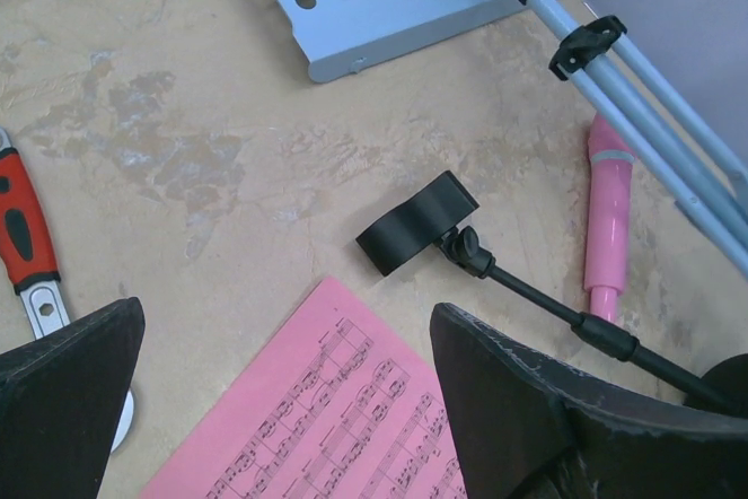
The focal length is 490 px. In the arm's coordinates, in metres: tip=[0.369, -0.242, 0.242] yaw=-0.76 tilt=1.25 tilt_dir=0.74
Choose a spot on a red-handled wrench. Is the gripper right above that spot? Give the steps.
Red-handled wrench: at (12, 213)
Going straight down, the gripper lands at: (232, 383)
Error right in the picture ≈ -0.162 m
Error up in the picture ≈ 0.108 m
Picture right, in the arm's axes = (cos(yaw), sin(yaw)) = (cos(-0.76), sin(-0.76)) = (0.725, -0.689)
Picture up, in the arm's axes = (-sin(yaw), cos(yaw)) = (0.689, 0.725)
Move = error right × picture right + error up × picture up = -0.162 × (0.725, -0.689) + 0.108 × (0.689, 0.725) = (-0.043, 0.190) m
Goal = tip + move = (0.369, -0.242) + (-0.043, 0.190) = (0.326, -0.052) m
Distance to move = √((-0.043)² + 0.190²) = 0.195 m
Lined up (within 0.02 m)? 0.195 ≥ 0.02, so no
